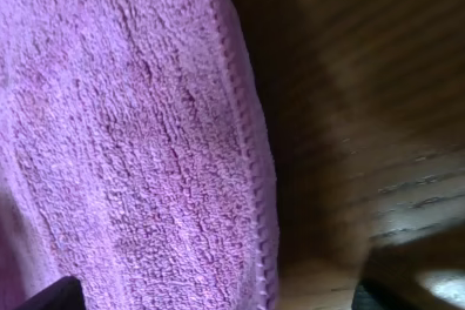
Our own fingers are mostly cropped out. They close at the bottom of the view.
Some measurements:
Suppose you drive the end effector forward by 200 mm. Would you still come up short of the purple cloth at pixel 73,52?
no
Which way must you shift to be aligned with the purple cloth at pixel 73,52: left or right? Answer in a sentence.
Relative to my fingers, the purple cloth at pixel 73,52 is on my left.
